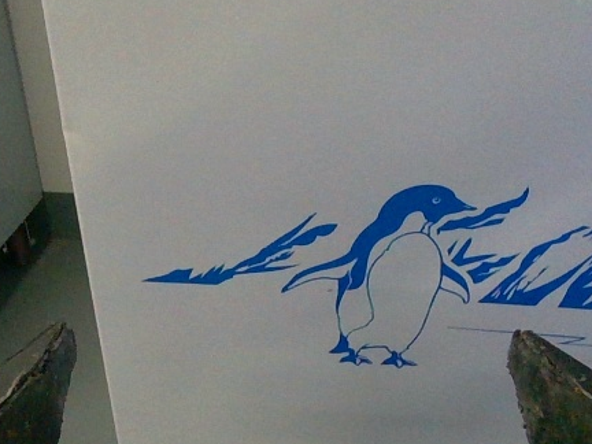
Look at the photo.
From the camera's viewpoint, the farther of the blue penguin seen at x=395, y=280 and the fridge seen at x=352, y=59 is the blue penguin.
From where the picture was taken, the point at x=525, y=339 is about 4.0 inches away.
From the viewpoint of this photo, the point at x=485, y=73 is 10.2 inches away.
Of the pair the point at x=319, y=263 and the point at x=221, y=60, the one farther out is the point at x=319, y=263.
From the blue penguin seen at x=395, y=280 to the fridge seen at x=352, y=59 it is 5.1 inches.
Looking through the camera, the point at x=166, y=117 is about 10.7 inches away.
